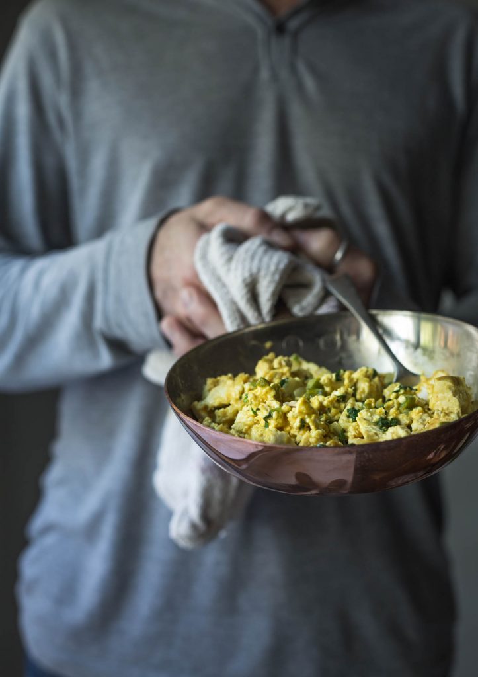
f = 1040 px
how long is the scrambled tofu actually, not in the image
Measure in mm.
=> 183
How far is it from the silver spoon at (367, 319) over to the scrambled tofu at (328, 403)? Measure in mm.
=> 93
